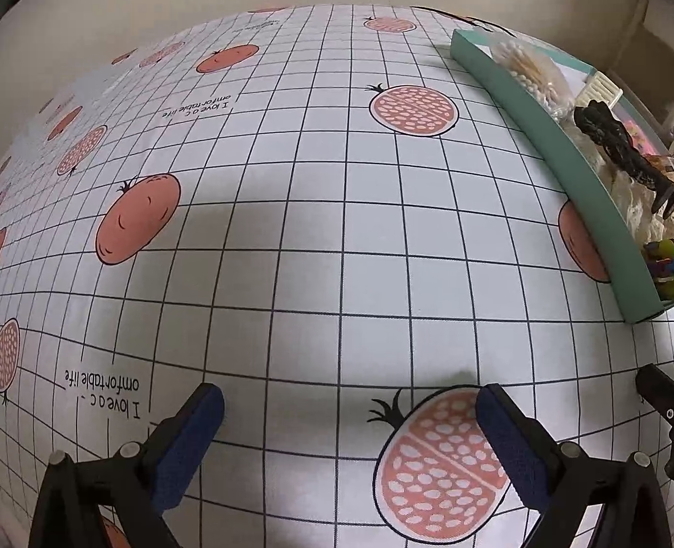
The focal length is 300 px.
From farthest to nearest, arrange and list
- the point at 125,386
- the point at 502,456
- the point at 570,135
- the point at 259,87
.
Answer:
the point at 259,87 → the point at 570,135 → the point at 125,386 → the point at 502,456

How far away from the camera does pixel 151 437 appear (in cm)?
6.6

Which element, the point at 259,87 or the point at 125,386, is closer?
the point at 125,386

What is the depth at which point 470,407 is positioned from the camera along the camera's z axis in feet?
0.34

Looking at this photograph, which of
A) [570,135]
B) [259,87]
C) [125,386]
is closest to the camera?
[125,386]

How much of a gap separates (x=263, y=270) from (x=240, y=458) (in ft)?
0.27

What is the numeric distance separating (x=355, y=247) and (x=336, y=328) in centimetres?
3.8

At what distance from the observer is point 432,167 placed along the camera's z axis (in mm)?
157

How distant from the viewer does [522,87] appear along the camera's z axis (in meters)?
0.15

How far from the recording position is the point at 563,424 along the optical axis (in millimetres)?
95

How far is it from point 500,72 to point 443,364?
22.2 centimetres

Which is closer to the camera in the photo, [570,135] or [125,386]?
[125,386]

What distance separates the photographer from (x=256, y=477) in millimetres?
95

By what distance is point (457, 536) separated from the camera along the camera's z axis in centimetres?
7.9

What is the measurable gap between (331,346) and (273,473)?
5.7 centimetres

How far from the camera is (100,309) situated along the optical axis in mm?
129

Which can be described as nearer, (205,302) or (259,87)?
(205,302)

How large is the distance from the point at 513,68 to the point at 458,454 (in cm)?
24.9

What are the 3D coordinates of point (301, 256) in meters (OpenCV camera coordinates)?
(-0.016, -0.008, 0.135)

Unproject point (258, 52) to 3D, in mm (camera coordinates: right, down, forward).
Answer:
(-82, -231, 241)

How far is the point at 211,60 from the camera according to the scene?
246mm

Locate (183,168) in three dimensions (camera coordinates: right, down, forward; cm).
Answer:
(-9.9, -7.0, 16.8)

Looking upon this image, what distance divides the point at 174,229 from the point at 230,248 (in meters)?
0.04
